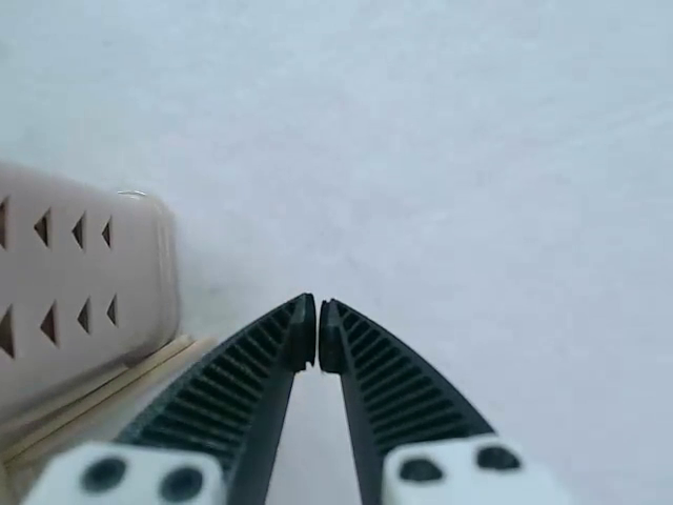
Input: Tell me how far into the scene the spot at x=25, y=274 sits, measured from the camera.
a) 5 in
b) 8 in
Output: a)
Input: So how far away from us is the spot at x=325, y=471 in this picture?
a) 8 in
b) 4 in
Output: a)
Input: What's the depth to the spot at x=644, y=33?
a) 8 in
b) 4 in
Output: a)
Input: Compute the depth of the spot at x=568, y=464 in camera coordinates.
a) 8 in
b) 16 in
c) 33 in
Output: a)
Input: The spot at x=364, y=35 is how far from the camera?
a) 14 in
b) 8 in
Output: b)
